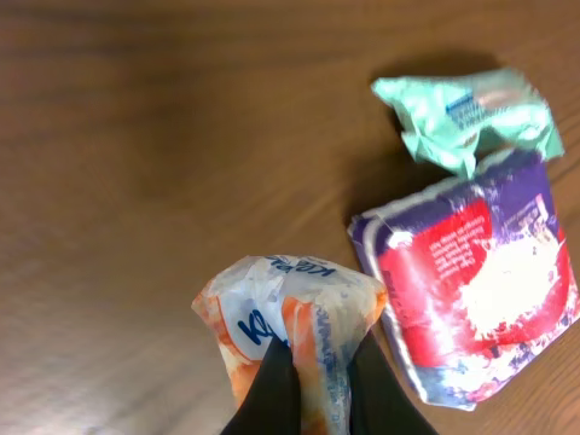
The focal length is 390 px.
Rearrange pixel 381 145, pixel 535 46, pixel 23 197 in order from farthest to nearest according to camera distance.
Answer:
pixel 535 46, pixel 381 145, pixel 23 197

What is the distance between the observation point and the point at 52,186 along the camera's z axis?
186mm

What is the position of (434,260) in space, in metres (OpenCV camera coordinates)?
(0.077, 0.023, 0.205)

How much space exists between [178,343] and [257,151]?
0.369ft

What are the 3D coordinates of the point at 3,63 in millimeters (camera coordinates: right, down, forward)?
(-124, -67, 176)

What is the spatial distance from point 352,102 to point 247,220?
101mm

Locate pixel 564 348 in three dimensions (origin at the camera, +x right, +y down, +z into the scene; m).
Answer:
(0.258, 0.123, 0.349)

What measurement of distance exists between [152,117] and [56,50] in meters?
0.049

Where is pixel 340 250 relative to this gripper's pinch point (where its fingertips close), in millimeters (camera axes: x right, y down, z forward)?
(26, -13, 152)

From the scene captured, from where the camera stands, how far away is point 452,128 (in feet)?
0.740

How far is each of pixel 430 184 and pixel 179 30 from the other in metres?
0.186

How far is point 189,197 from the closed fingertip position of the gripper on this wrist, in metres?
0.136

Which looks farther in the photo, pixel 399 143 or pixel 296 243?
pixel 399 143

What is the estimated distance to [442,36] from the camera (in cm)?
27.3

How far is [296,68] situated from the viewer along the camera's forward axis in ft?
0.755

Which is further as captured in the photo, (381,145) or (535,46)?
(535,46)

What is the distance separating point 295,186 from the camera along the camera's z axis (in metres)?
0.233

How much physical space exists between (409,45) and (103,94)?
193mm

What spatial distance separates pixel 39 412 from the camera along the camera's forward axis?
0.188 m

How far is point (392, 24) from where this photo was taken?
0.837 ft

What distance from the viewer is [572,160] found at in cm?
33.9

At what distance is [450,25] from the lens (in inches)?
10.83

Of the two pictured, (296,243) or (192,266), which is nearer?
(192,266)

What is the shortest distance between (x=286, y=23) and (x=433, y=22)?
0.114m

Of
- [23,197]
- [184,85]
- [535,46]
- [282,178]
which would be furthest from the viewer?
[535,46]

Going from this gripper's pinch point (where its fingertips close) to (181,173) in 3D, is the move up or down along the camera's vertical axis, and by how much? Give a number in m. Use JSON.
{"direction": "up", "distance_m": 0.057}

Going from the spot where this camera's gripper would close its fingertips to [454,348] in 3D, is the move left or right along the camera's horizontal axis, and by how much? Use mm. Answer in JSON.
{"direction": "right", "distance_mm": 86}
